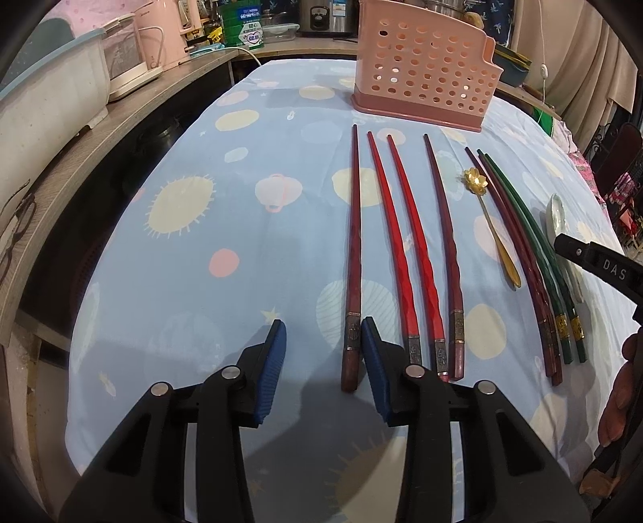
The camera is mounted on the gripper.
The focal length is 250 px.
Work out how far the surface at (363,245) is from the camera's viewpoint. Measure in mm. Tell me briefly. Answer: I'd estimate 151 millimeters.
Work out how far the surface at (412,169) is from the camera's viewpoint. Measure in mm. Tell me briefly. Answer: I'd estimate 195 millimeters.
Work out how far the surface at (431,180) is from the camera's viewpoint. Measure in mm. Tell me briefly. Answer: I'd estimate 189 millimeters.
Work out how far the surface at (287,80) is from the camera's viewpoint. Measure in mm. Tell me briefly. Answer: I'd estimate 315 millimeters.
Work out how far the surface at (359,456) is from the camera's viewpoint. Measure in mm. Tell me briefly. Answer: I'd estimate 88 millimeters.
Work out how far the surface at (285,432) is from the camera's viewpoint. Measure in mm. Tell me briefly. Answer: I'd estimate 95 millimeters.
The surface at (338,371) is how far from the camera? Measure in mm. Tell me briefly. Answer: Estimated at 112 millimeters.
